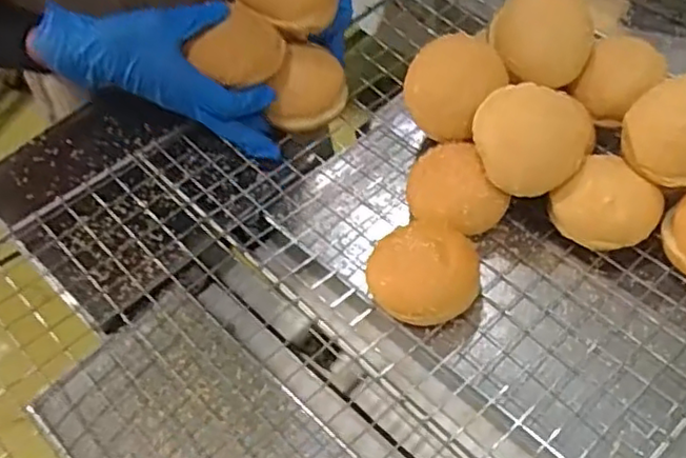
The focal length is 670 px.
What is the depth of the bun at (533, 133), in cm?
56.9
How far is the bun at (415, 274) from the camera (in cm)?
54.7
